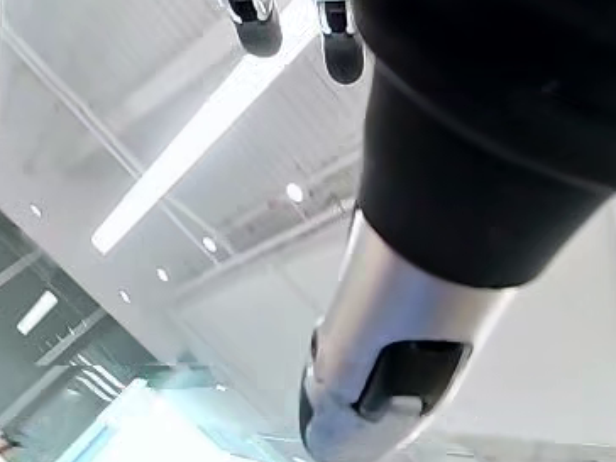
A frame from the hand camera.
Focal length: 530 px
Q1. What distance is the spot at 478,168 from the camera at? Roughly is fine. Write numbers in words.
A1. seventy millimetres

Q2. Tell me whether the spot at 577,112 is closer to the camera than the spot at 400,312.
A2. yes

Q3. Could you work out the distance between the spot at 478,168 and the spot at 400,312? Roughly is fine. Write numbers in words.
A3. thirty-six millimetres

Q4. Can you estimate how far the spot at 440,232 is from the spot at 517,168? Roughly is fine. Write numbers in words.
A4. sixteen millimetres

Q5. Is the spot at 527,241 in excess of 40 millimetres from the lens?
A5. yes

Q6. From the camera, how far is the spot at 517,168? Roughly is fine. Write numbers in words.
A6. sixty-nine millimetres

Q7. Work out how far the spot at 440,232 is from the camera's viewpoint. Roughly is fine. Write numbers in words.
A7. seventy-nine millimetres

